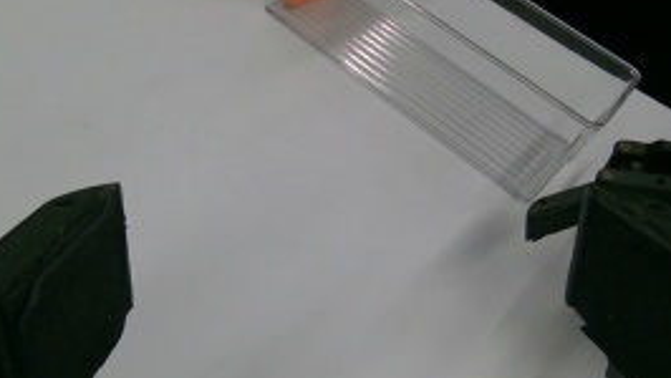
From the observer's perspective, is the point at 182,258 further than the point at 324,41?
No

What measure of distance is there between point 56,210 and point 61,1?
354 millimetres

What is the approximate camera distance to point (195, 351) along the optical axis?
0.794ft

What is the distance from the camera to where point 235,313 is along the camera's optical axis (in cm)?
26.0

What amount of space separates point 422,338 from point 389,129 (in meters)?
0.159

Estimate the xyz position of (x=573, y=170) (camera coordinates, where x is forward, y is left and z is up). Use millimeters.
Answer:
(417, -178, 14)

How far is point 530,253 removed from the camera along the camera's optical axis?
13.63 inches

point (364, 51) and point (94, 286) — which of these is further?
point (364, 51)

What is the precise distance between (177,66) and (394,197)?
169 millimetres

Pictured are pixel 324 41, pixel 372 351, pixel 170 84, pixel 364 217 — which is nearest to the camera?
pixel 372 351

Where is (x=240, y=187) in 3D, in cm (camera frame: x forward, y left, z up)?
(31.4, 5.5, 0.1)

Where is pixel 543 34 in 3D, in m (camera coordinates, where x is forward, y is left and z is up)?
(0.424, -0.156, 0.117)

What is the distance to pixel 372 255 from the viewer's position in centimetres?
30.8

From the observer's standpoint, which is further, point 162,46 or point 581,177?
point 581,177

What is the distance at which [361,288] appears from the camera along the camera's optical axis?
29.2 centimetres

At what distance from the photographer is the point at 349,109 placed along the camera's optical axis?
0.388m

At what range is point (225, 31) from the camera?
407 millimetres

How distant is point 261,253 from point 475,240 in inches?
5.35

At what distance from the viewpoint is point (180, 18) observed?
402mm

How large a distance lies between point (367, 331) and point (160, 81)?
206 mm

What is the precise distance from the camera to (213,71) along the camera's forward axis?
0.373 metres

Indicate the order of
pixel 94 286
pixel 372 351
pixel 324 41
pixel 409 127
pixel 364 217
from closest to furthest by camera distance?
pixel 94 286 → pixel 372 351 → pixel 364 217 → pixel 409 127 → pixel 324 41

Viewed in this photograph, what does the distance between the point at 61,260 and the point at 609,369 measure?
0.297m
